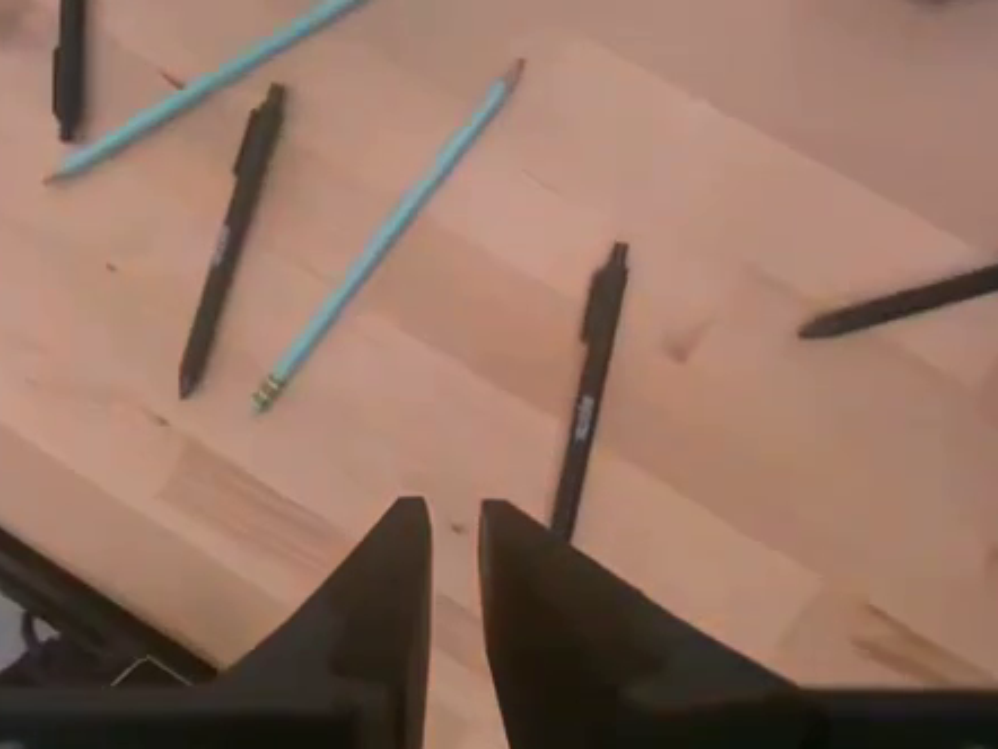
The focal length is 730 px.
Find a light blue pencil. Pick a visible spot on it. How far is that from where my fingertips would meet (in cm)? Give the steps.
Where the fingertips would meet: pixel (467, 527), depth ~ 10.9 cm
Light blue pencil: pixel (468, 136), depth ~ 30.8 cm
Ahead = object depth - fingertip depth = 30.8 - 10.9 = 19.9 cm
Right of the fingertips ~ 2.0 cm
Down from the fingertips ~ -13.1 cm
Straight-line distance = sqrt(ahead**2 + right**2 + down**2) = sqrt(19.9**2 + 2.0**2 + (-13.1)**2) = 23.9 cm
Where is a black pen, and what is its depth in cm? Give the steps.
Location: (267, 120)
Edge pixels: (181, 390), (277, 85)
Apparent span = sqrt((277 - 181)**2 + (390 - 85)**2) = 320 px
Actual span ~ 14.3 cm
Depth = focal length * actual span / apparent span = 730 * 14.3 / 320 = 32.6 cm
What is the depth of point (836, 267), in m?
0.291
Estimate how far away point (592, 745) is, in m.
0.066
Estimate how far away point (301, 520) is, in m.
0.342
